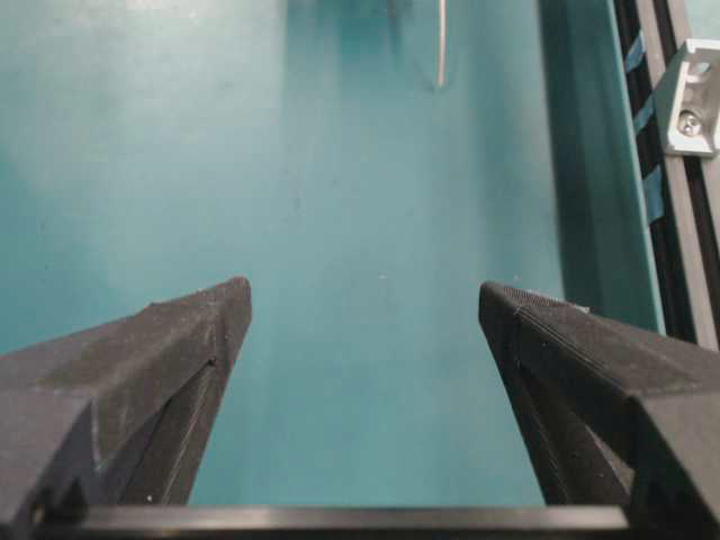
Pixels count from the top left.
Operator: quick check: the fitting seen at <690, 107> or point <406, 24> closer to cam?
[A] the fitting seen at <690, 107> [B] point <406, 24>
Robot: A
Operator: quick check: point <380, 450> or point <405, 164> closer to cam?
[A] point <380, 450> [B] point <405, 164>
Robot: A
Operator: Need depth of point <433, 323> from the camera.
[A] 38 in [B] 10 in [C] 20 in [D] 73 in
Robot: B
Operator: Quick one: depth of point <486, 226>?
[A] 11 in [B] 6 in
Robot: A
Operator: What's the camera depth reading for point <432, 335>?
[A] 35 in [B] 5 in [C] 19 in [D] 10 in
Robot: D
